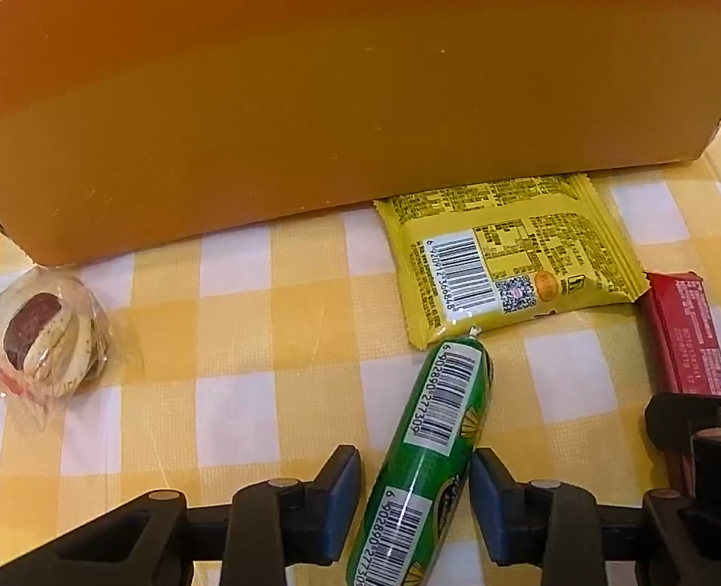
1. the camera and the point at x=335, y=246 more than 4in apart? True or false?
True
2. the camera and the point at x=229, y=357 more than 10in apart? True or false?
False
3. the camera and the point at x=580, y=171 more than 5in apart? True or false?
True
4. the camera and the point at x=692, y=332 more than 12in apart? True or false?
False
5. the camera and the point at x=328, y=75 more than 9in apart? True or false?
False
